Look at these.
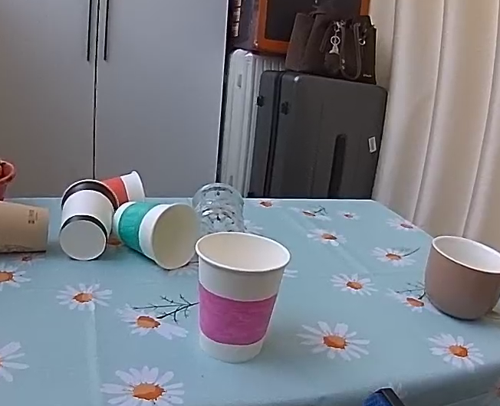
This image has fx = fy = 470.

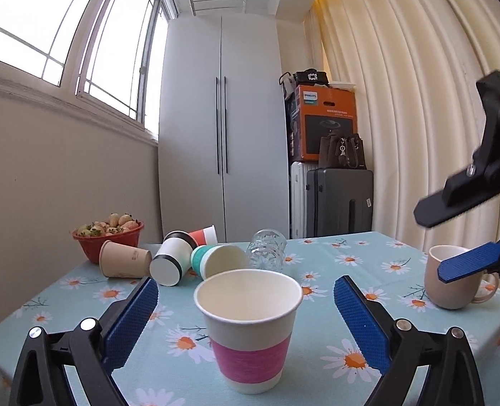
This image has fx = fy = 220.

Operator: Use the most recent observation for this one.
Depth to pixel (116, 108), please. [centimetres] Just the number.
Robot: 96.8
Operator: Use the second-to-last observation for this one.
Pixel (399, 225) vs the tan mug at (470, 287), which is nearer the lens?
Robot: tan mug at (470, 287)
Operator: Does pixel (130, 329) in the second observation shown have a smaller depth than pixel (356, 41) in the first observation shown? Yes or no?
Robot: Yes
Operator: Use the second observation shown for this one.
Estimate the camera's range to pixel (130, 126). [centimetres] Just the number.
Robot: 115.3
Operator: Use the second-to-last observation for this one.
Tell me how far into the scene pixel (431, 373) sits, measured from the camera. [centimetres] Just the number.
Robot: 39.1
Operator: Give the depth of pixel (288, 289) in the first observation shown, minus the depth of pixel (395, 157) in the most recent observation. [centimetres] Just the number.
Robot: -50.7
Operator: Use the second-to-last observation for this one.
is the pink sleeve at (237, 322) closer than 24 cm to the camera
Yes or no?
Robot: No
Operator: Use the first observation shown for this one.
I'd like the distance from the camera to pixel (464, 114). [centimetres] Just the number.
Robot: 126.1
